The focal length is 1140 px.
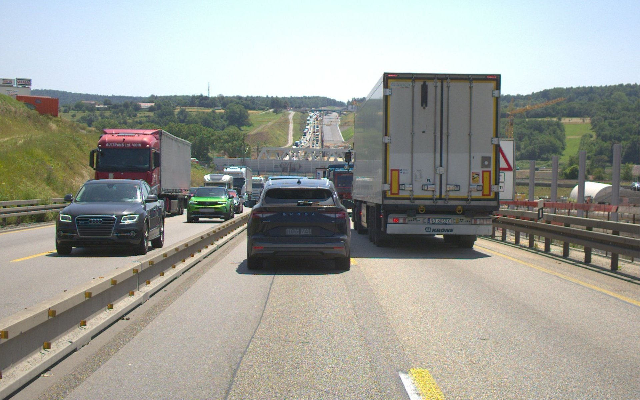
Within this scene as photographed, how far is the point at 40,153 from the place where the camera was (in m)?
71.1

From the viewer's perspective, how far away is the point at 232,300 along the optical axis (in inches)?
579

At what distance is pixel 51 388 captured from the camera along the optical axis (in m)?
8.21

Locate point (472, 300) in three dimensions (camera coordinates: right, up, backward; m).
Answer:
(2.03, -1.37, -15.06)

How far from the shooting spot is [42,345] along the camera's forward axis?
8.93m

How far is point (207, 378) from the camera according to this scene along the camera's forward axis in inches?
346

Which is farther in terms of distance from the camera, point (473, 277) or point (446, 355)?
point (473, 277)

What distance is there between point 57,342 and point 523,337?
468 cm

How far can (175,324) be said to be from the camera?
1212 centimetres

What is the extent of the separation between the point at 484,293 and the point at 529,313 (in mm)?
2271

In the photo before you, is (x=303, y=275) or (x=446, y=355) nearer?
(x=446, y=355)

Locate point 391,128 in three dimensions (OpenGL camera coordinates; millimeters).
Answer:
(1652, 1502, -25754)

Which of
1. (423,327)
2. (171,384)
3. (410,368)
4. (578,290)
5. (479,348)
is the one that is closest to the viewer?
(171,384)

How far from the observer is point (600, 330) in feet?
40.0

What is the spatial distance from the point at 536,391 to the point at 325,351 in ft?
7.66

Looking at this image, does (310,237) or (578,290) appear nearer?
(578,290)

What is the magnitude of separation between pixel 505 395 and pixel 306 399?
4.79ft

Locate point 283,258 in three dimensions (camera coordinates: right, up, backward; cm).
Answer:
(-58, -104, -1923)

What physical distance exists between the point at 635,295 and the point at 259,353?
307 inches

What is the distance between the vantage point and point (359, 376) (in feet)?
29.5

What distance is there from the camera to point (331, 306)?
46.5ft

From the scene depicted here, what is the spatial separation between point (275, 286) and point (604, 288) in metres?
4.97

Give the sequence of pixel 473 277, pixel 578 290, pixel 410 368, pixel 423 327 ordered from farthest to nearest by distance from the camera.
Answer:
pixel 473 277
pixel 578 290
pixel 423 327
pixel 410 368
